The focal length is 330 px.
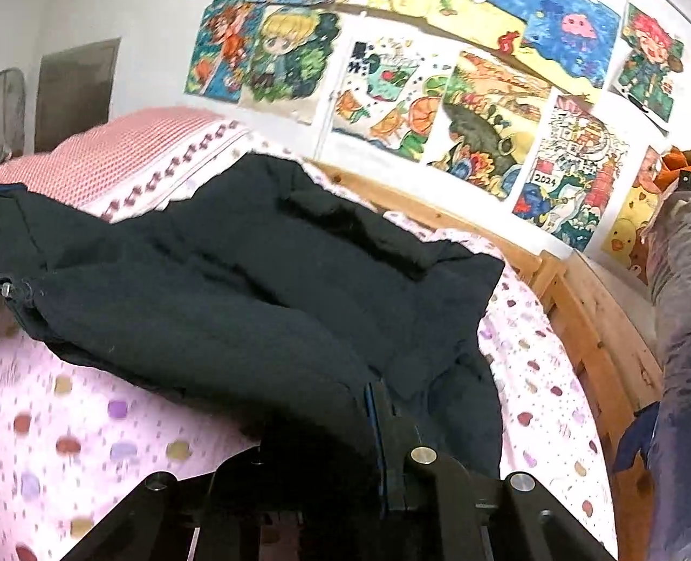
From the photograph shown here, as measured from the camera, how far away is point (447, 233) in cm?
74.1

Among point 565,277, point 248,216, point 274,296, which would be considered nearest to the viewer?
point 274,296

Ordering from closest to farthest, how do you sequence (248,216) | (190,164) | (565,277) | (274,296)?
(274,296), (248,216), (190,164), (565,277)

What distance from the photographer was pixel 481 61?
2.207 feet

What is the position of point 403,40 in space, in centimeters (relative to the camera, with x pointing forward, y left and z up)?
(70.7, -15.6, 64.6)

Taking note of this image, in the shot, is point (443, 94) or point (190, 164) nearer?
point (190, 164)

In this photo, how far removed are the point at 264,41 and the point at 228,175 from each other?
665 millimetres

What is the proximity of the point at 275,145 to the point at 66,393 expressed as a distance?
644 mm

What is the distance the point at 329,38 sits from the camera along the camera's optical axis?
2.487 feet

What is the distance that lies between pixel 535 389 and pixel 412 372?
154 mm

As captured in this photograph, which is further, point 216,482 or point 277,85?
point 277,85

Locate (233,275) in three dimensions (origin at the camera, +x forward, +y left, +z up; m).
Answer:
(0.343, 0.120, 0.007)

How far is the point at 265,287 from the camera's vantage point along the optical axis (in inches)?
13.02

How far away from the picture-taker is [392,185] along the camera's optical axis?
0.910m

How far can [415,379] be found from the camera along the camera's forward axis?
0.294 m

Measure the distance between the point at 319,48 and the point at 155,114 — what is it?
1.681 ft

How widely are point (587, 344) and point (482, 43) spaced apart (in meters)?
0.756

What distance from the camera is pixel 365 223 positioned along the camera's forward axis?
1.530ft

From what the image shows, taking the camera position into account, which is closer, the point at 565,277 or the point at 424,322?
the point at 424,322

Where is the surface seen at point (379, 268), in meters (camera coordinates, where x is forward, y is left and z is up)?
(0.431, -0.044, 0.016)

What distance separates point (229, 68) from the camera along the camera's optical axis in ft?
2.874

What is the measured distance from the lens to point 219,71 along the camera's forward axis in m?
0.890

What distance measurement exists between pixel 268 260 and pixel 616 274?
100.3cm
